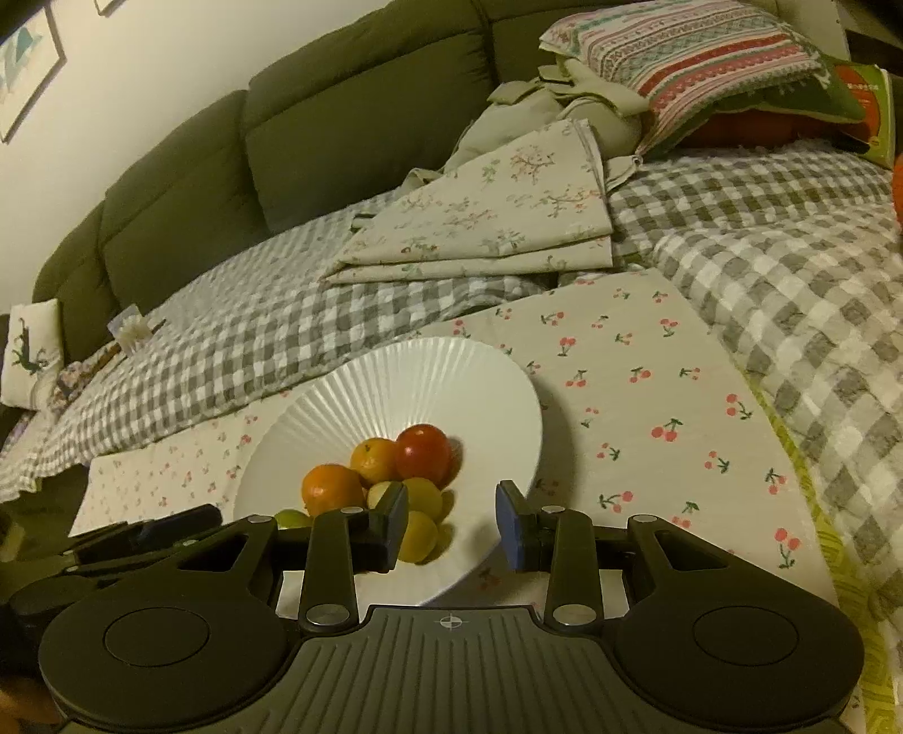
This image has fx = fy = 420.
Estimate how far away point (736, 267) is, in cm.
22.3
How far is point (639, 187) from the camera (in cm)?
36.3
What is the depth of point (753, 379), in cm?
19.6
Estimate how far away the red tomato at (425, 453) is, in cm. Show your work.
Physical size ≈ 3.3 cm
Edges: (396, 448), (452, 458)
Apparent size = √((452 - 396)² + (458 - 448)²) = 57 px
Depth = focal length · physical size / apparent size = 420 · 3.3 / 57 = 24.3 cm
